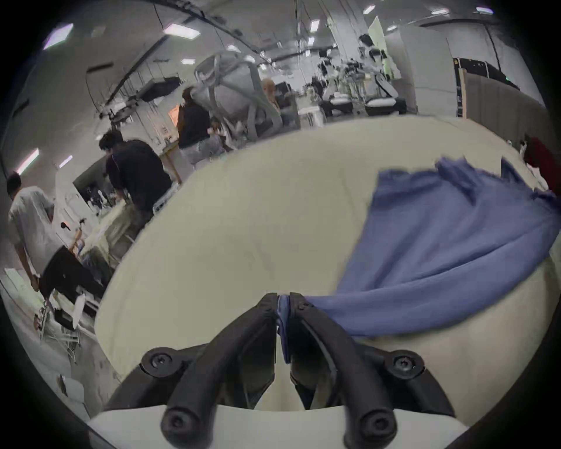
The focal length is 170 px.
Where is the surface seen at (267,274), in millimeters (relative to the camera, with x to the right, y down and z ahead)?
(-21, 76, 249)

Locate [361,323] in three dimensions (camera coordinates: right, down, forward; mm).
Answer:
(75, 92, 126)

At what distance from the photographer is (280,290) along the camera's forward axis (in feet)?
0.725

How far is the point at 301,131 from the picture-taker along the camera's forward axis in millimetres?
797

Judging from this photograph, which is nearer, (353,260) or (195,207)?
(353,260)

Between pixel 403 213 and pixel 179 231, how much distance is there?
0.570 meters

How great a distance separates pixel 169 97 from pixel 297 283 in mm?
7788

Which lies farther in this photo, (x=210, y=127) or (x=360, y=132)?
(x=210, y=127)

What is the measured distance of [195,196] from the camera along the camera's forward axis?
619 mm

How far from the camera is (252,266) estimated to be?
26.9cm

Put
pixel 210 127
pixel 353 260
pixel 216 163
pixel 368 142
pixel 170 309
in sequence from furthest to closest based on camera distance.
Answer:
pixel 210 127, pixel 216 163, pixel 368 142, pixel 170 309, pixel 353 260

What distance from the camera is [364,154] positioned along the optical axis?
421mm

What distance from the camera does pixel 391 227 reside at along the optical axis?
0.732ft

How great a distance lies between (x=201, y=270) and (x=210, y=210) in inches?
9.01

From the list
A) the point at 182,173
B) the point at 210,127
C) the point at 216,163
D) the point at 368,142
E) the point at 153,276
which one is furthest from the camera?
the point at 182,173

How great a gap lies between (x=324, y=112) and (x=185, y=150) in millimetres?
2844

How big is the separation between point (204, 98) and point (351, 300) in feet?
4.140

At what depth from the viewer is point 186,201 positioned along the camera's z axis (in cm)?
62.2

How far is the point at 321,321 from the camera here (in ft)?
0.246

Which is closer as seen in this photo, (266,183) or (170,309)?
(170,309)

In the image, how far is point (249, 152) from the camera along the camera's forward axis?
814 millimetres

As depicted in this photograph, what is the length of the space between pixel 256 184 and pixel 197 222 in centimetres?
21.2

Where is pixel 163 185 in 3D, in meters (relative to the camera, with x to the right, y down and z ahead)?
(-0.879, -0.298, 1.019)
